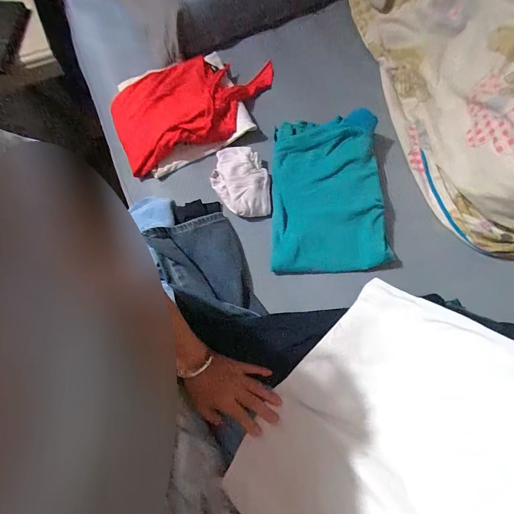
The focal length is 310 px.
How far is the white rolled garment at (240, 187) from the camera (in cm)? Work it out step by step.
Edges: (241, 146), (241, 217)
Physical span ≈ 14.0 cm
Apparent span = 217 - 146 = 71 px
Distance = focal length · physical span / apparent span = 310 · 14.0 / 71 = 61.1 cm
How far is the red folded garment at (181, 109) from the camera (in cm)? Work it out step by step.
Edges: (116, 134), (273, 72)
Physical span ≈ 36.3 cm
Apparent span = √((273 - 116)² + (134 - 72)²) = 169 px
Distance = focal length · physical span / apparent span = 310 · 36.3 / 169 = 66.6 cm
